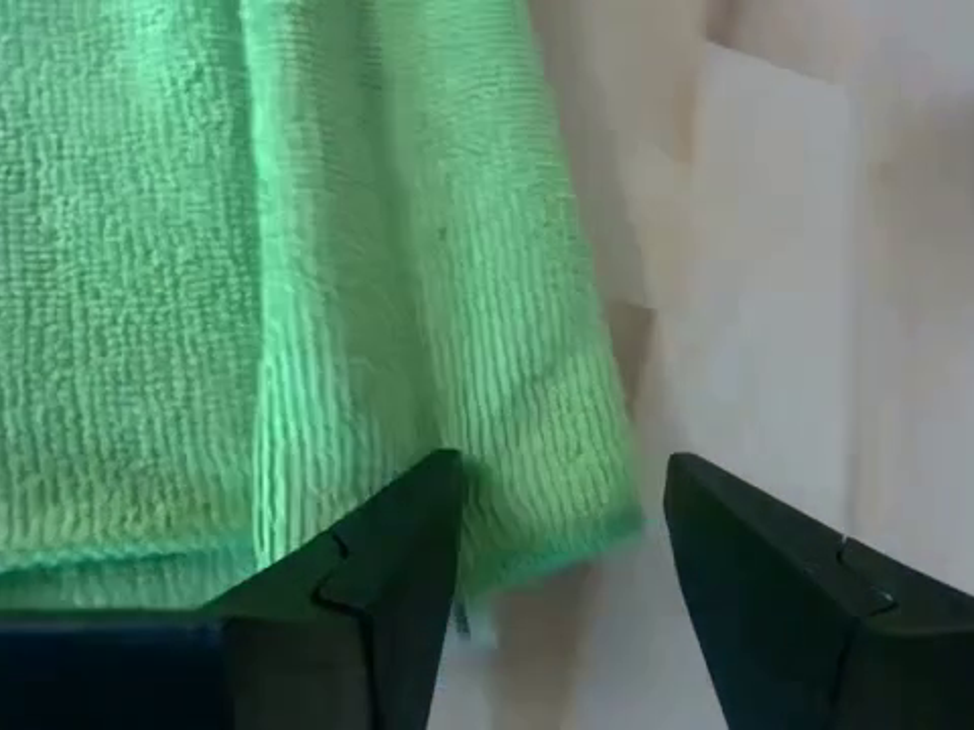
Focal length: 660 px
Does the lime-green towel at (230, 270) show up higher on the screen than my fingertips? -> Yes.
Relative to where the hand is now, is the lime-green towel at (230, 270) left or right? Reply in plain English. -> Left for the lime-green towel.
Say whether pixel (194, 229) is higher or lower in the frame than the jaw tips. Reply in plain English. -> Pixel (194, 229) is higher in the frame.
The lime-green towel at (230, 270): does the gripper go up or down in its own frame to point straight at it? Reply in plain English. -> Move up.
